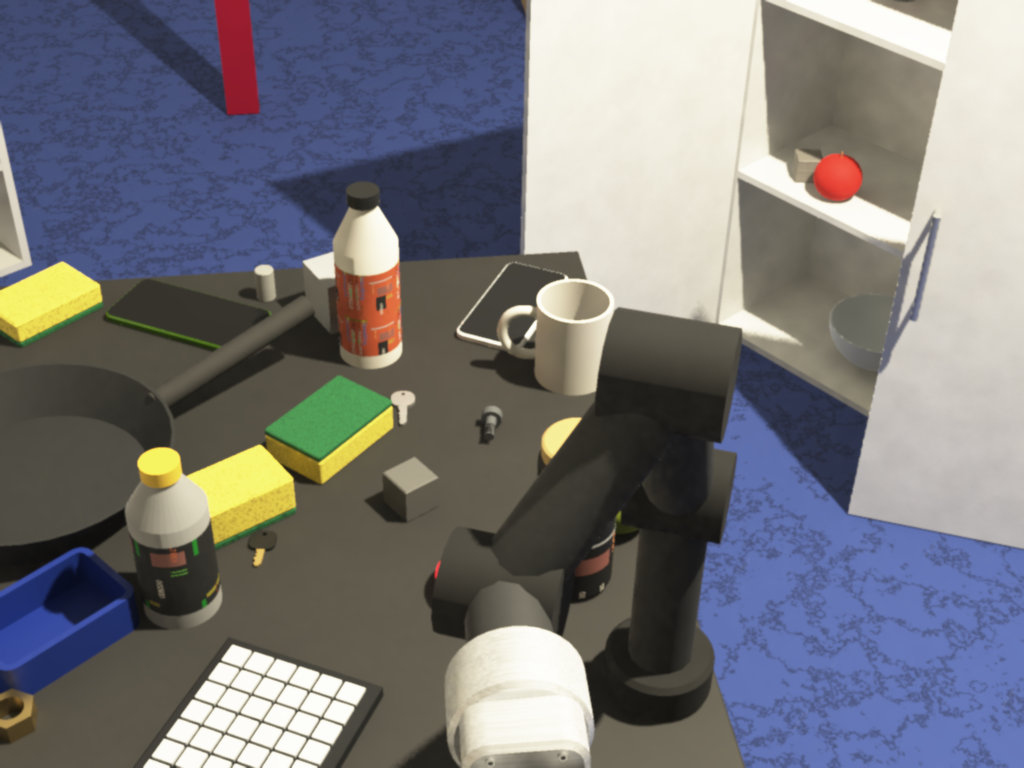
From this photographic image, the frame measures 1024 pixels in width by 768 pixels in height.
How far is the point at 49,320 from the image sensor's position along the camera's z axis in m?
1.423

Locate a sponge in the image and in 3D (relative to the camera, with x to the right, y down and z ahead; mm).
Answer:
(329, 429), at (-160, 40, 1272)

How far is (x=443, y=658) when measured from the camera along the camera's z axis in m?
1.107

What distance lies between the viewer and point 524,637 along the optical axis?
28.62 inches

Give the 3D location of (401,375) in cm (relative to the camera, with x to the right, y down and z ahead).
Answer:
(-10.6, -0.8, 138.8)

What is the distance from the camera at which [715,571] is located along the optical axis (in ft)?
6.866

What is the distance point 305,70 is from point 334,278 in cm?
206.8

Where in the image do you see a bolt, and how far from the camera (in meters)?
[491,421], 1.312 meters

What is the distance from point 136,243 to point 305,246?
0.323 metres

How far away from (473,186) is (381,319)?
5.343ft

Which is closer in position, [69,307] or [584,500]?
[584,500]

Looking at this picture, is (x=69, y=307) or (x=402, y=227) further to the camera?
(x=402, y=227)

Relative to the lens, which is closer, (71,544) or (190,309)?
(71,544)

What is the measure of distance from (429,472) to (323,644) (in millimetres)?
183

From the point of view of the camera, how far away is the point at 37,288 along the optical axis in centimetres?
144.4

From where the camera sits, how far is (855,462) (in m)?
2.290

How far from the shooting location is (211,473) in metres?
1.211

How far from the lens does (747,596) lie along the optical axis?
2.054 m

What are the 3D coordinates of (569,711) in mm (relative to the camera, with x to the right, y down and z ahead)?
(28, 157, 692)
